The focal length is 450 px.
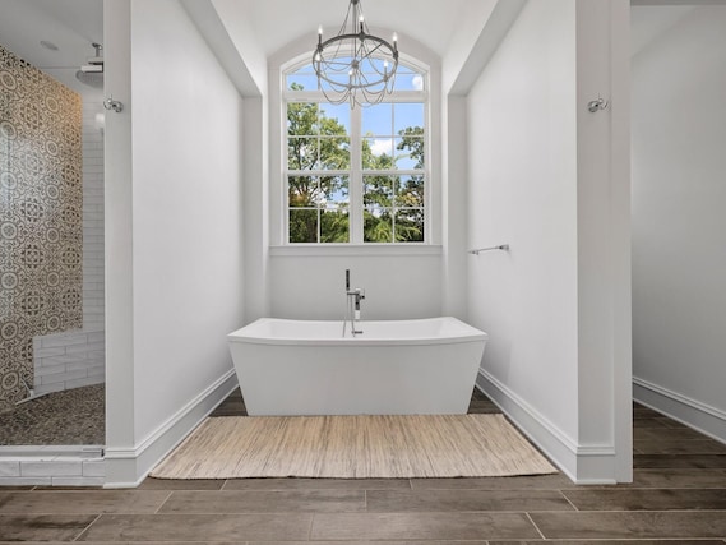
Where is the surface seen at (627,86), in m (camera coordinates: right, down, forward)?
(1.16, -0.82, 1.99)

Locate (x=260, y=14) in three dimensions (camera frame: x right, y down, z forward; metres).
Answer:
(-0.83, -2.09, 3.63)

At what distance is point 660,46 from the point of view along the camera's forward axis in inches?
115

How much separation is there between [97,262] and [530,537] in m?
2.23

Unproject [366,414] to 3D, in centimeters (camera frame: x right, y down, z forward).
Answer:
(2, 90, 286)

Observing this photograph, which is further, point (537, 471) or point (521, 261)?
point (521, 261)

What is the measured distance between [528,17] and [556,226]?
127 centimetres

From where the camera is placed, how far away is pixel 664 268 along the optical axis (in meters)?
2.94

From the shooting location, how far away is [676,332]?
2.85 metres

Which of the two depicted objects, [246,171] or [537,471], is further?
[246,171]

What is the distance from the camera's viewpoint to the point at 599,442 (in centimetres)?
201

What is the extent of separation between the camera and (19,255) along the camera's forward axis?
2.70 meters

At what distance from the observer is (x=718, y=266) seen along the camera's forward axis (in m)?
2.53

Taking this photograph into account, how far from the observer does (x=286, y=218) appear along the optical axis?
14.0 feet

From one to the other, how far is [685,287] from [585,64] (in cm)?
161

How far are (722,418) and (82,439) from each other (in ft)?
10.9

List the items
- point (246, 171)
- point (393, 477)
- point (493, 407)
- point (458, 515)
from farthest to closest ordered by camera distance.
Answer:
1. point (246, 171)
2. point (493, 407)
3. point (393, 477)
4. point (458, 515)

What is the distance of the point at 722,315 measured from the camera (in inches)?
98.9

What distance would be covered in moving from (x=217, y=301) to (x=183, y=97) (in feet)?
4.47

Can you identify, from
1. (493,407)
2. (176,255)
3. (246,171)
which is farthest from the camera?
(246,171)

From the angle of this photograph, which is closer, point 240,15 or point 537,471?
point 537,471

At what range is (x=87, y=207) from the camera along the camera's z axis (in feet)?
7.90

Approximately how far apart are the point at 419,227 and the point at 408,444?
2347mm
